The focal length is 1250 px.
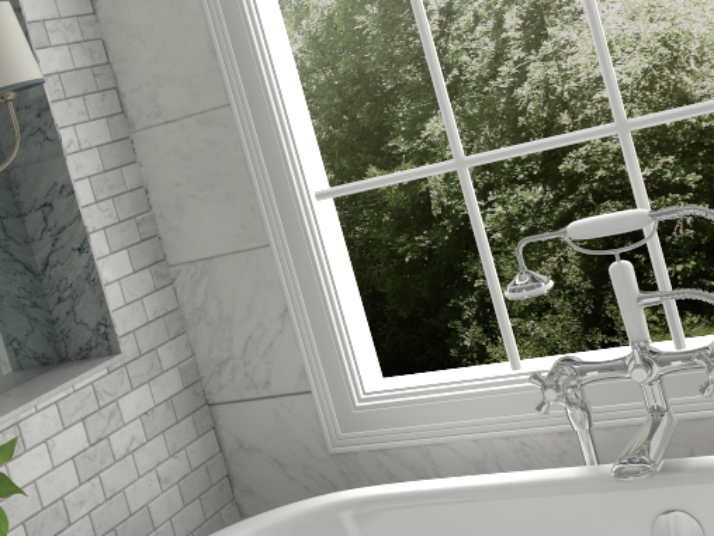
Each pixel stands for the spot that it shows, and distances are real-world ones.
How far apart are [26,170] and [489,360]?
19.5ft

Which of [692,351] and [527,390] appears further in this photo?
[527,390]

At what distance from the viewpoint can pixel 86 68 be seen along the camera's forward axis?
123 inches

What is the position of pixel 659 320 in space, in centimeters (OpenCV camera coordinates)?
(190, 32, 807)

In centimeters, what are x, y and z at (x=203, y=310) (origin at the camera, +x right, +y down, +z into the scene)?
(-40, 11, 326)

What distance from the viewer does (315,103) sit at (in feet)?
28.6

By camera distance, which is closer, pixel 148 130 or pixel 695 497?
pixel 695 497

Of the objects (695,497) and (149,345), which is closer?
(695,497)

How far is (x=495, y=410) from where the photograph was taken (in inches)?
117

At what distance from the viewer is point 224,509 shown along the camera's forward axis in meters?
3.32

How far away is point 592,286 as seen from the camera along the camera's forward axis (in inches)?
323

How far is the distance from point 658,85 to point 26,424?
18.9 feet

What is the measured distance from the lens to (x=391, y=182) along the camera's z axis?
2959 millimetres

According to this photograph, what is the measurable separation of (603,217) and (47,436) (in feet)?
4.29

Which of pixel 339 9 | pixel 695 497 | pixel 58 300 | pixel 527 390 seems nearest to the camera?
pixel 695 497

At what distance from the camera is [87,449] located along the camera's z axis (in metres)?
2.91

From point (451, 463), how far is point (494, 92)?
212 inches

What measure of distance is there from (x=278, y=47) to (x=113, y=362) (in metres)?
0.87

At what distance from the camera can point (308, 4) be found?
28.1 feet

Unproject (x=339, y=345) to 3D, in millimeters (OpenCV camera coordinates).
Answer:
(-45, 189, 3099)

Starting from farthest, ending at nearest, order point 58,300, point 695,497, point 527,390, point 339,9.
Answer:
point 339,9
point 58,300
point 527,390
point 695,497

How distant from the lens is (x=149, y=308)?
318 cm

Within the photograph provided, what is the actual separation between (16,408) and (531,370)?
1164mm
